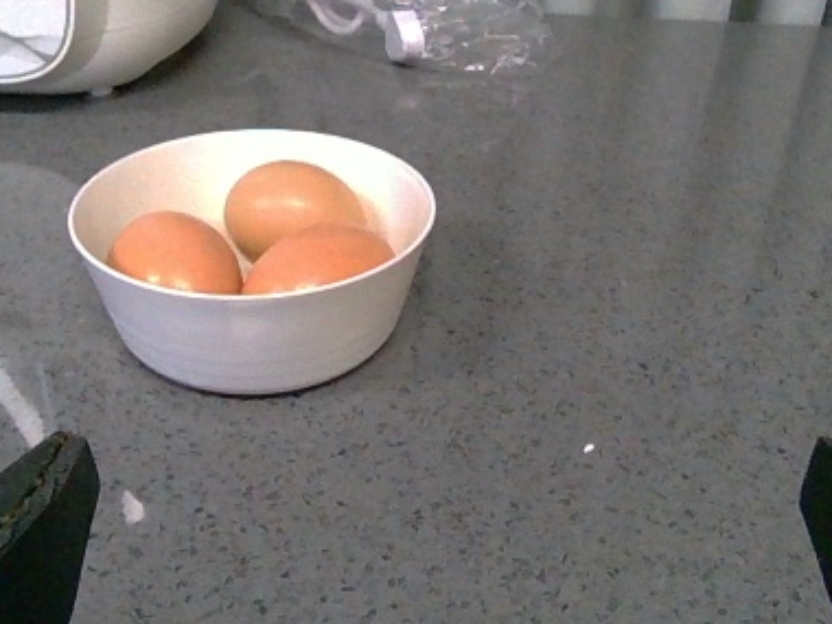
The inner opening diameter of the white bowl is 11.1 cm.
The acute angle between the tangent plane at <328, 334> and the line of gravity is 15°.
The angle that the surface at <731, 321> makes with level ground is 0°.
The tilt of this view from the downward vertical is 56°.
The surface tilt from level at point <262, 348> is 75°.
